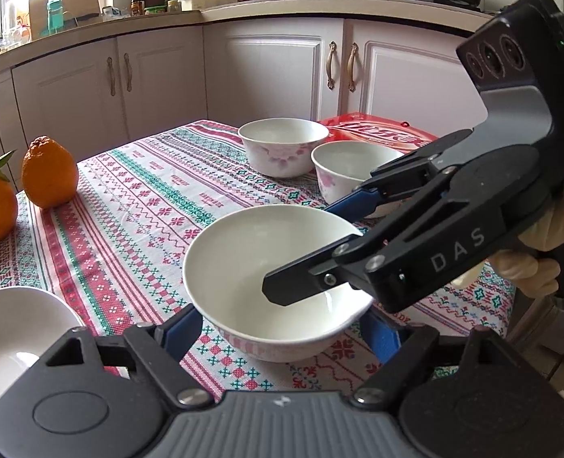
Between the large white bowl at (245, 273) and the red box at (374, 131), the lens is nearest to the large white bowl.
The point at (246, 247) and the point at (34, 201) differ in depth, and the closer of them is the point at (246, 247).
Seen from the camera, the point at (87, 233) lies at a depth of 10.7 inches.
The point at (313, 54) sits 30.8 inches from the camera.
